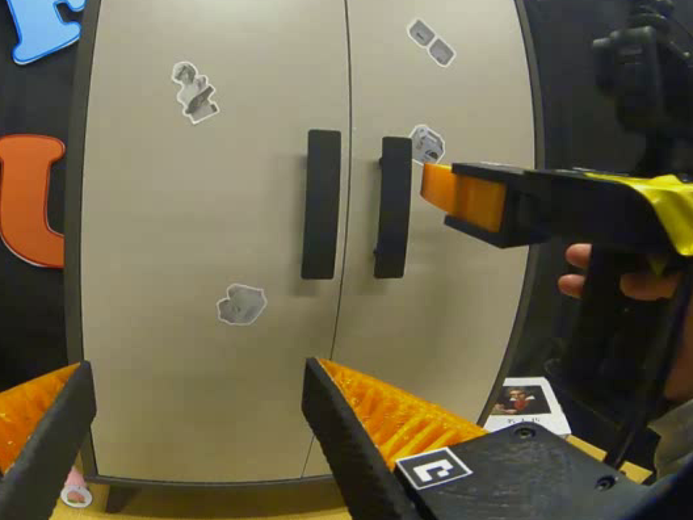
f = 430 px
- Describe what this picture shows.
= A closed beige two-door cabinet with black handles and a few grey stickers stands against a dark wall with colourful shapes, while black gripper parts with orange pads reach in from the bottom and right, and part of a hand is visible on the right.
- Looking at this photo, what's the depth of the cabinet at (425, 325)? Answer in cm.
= 44.1
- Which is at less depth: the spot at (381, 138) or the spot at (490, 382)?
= spot at (381, 138)
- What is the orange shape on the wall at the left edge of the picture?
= It is a large orange letter that looks like a U or a J.
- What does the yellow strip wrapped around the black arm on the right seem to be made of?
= It seems to be made of plastic or vinyl tape.
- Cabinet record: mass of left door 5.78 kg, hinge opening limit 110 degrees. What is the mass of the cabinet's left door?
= The left door has a mass of 5.78 kg.
